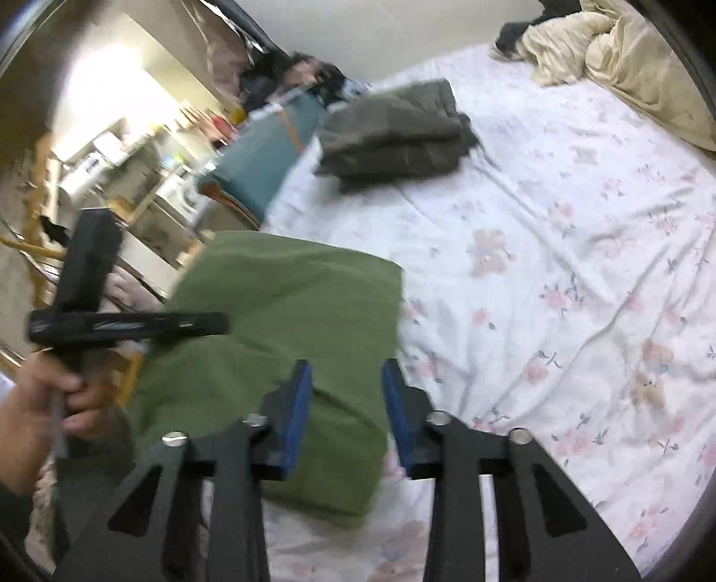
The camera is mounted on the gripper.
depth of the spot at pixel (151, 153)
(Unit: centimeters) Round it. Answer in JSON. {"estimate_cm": 211}
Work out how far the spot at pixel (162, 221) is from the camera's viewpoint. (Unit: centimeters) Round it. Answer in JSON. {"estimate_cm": 218}
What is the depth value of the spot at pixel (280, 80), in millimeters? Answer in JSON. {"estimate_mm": 869}
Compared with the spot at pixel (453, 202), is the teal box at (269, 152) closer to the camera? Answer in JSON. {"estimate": false}
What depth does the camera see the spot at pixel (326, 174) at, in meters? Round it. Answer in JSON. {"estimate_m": 0.51}
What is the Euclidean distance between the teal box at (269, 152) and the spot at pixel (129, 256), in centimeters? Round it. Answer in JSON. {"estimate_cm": 195}
